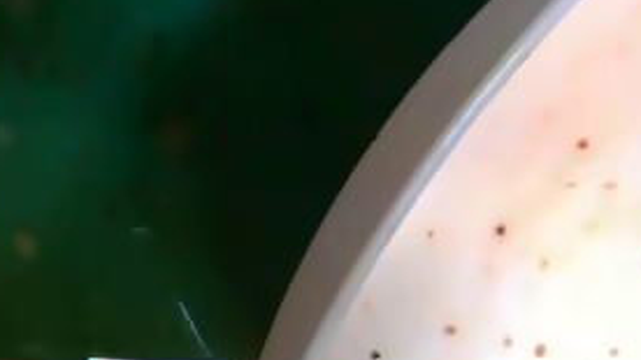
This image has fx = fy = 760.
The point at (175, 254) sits 14.3 cm from the camera.
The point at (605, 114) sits 10.2 cm from the camera.
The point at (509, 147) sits 9.8 cm from the camera.
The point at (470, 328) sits 10.8 cm from the camera.
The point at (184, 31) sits 13.1 cm from the camera.
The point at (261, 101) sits 13.8 cm from the camera.
